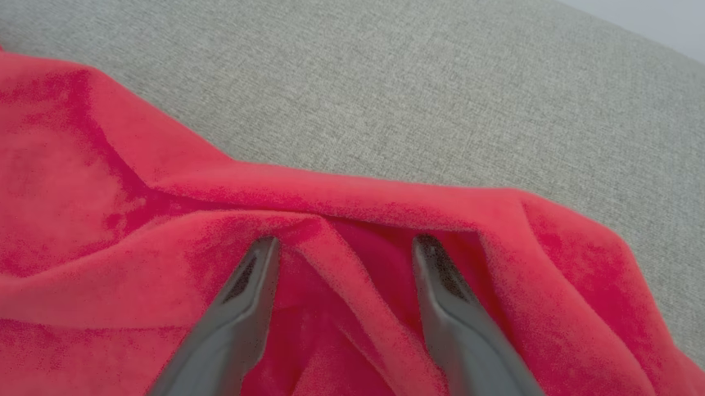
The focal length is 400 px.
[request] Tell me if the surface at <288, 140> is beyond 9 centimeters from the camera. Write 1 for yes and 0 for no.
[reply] 1
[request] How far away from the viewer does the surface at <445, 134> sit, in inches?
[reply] 7.7
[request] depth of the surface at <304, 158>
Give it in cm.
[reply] 18.2
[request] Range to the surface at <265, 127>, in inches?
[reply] 7.4
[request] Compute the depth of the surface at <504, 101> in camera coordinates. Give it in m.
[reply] 0.211
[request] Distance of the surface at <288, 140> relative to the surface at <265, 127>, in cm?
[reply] 1.3
